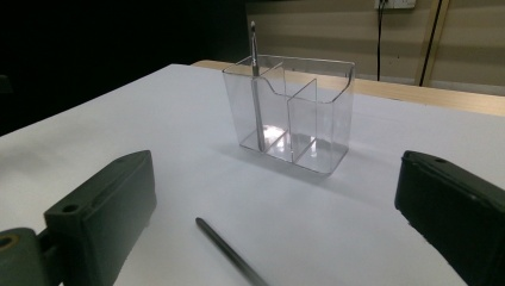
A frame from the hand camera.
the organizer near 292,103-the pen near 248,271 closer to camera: The pen
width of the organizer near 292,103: 13.1 cm
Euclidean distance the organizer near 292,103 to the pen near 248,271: 14.8 cm
